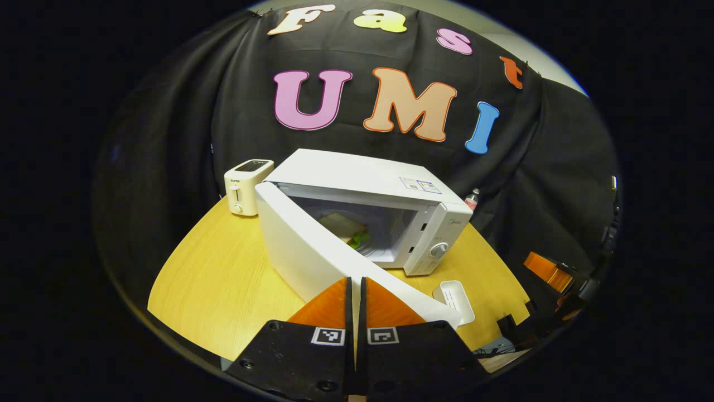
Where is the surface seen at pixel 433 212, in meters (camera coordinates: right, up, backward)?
(0.149, -0.017, -0.323)

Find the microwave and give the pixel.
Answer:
[384, 212]

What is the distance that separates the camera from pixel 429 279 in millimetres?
409

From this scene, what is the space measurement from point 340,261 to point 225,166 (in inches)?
31.14

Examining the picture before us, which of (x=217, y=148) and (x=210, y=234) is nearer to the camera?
(x=210, y=234)

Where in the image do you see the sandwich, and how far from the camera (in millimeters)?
(345, 226), 434 millimeters

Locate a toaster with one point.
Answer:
(247, 178)

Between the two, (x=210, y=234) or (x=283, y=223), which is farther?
(x=210, y=234)

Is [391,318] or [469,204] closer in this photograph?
[391,318]

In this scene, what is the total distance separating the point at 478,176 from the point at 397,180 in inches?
23.04

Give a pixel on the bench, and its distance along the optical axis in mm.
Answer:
(222, 279), 285 mm

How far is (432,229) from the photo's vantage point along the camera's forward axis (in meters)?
0.328

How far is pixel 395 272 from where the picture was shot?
42.5cm

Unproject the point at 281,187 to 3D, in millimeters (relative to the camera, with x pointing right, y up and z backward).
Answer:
(-126, 33, -281)

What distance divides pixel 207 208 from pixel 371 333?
92.3 centimetres

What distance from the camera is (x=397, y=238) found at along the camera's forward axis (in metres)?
0.418

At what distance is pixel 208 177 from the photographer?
1.977 feet

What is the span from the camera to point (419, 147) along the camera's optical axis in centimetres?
63.8

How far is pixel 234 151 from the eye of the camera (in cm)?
61.5

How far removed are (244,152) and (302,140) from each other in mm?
277

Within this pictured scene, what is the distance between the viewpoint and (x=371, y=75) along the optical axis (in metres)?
0.475
